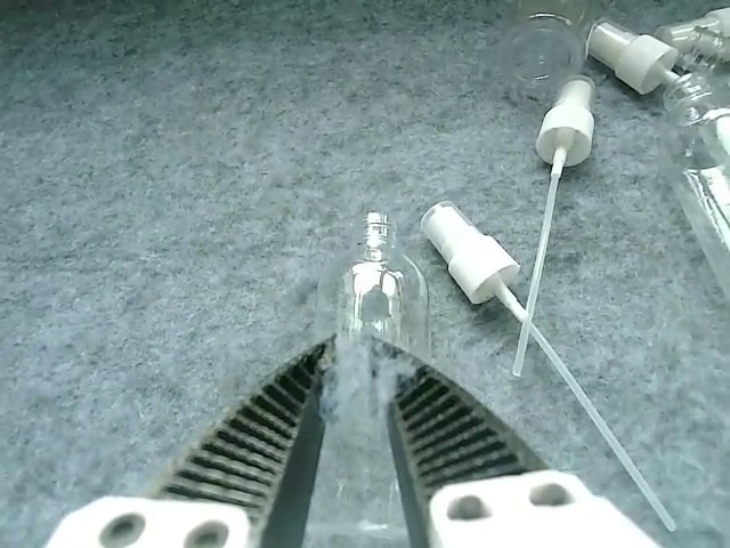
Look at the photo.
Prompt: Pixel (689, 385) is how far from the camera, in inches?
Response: Around 7.2 in.

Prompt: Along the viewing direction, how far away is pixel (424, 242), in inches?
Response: Around 8.7 in.

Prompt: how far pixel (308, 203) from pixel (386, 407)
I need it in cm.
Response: Around 13.7 cm.

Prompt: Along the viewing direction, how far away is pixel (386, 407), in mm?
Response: Around 116 mm.

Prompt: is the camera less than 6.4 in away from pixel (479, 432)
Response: Yep.

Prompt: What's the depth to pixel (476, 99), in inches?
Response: Around 10.1 in.

